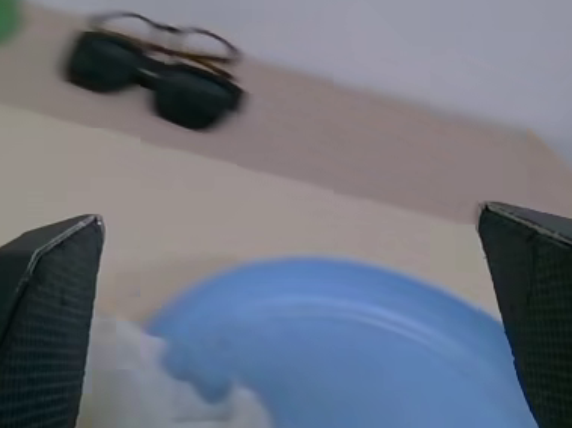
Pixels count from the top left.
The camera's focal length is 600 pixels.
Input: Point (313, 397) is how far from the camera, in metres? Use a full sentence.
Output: Point (313, 397) sits 0.246 m from the camera.
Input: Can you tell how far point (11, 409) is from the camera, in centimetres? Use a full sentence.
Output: The estimated depth of point (11, 409) from the camera is 6.3 cm.
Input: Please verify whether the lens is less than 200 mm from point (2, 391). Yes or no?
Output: Yes.
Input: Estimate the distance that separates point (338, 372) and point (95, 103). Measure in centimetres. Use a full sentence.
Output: A string stretched from point (338, 372) to point (95, 103) would measure 27.9 cm.
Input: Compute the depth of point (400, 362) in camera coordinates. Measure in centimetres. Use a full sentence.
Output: The range from the camera to point (400, 362) is 27.6 cm.
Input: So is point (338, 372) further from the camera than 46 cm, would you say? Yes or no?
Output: No.
